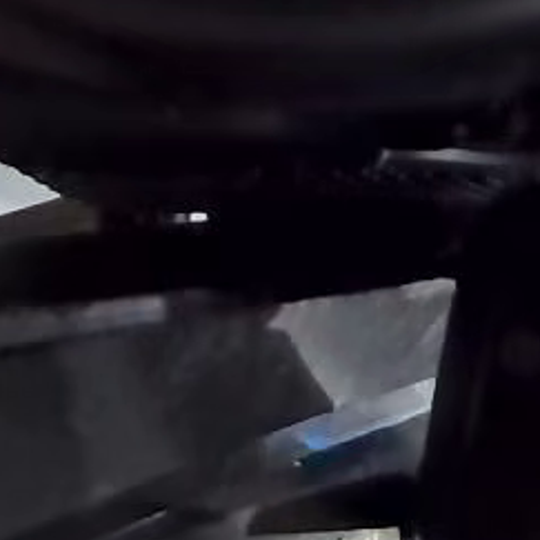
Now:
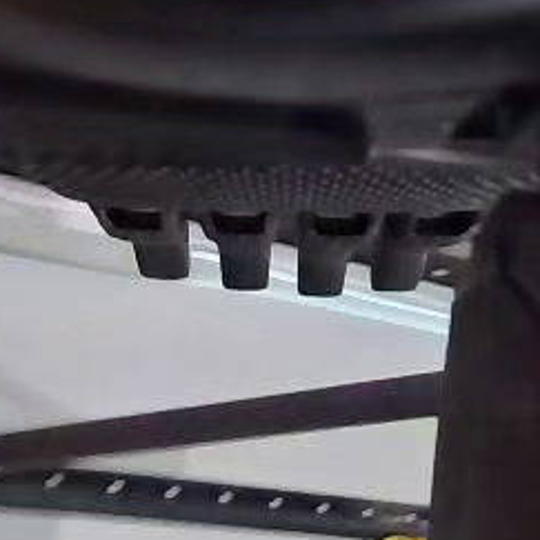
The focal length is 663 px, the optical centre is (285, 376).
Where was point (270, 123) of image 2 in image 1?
on the gripper
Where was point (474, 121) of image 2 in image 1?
on the gripper
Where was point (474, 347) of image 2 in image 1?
on the gripper
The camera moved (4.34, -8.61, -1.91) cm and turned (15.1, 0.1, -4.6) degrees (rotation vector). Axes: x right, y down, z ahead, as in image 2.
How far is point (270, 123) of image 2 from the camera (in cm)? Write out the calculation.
In image 1: it moves with the camera, so can't triangulate
Depth by eye ≈ 5.3 cm
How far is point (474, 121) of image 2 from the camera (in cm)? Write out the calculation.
In image 1: it moves with the camera, so can't triangulate
Depth by eye ≈ 5.1 cm
